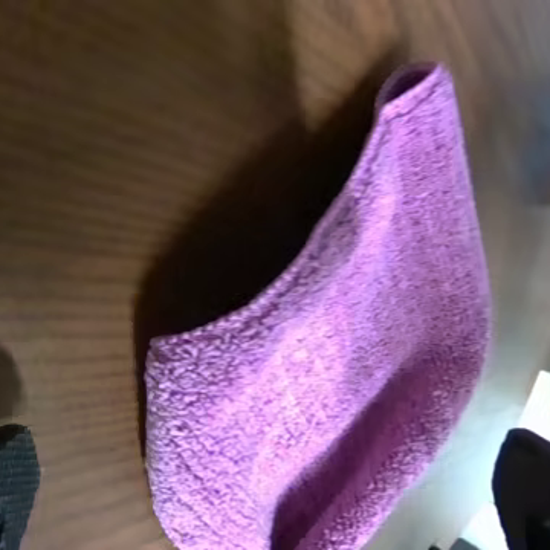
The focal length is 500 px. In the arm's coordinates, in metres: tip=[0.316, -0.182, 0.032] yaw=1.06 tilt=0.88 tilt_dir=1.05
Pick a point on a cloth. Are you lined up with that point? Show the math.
Cloth: pixel (309, 394)
Where the gripper would land if lowered straight down: (162, 391)
Error right in the image ≈ 0.057 m
Error up in the image ≈ -0.037 m
Image right, in the arm's axes = (cos(yaw), sin(yaw)) = (cos(1.06), sin(1.06)) = (0.489, 0.872)
Image up, in the arm's axes = (-sin(yaw), cos(yaw)) = (-0.872, 0.489)
Move = error right * image right + error up * image up = 0.057 * (0.489, 0.872) + (-0.037) * (-0.872, 0.489) = (0.060, 0.032) m
Goal = tip + move = (0.316, -0.182) + (0.060, 0.032) = (0.376, -0.150) m
Length of the move = sqrt(0.060^2 + 0.032^2) = 0.068 m
Lined up (within 0.02 m)? 0.068 >= 0.02, so no
